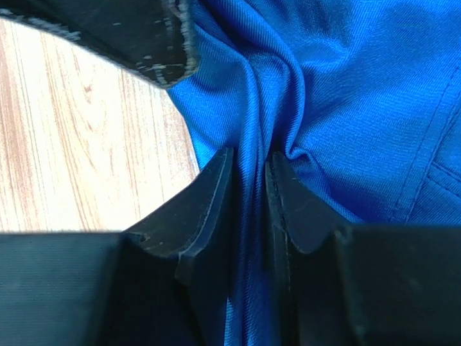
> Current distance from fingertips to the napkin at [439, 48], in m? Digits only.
0.078
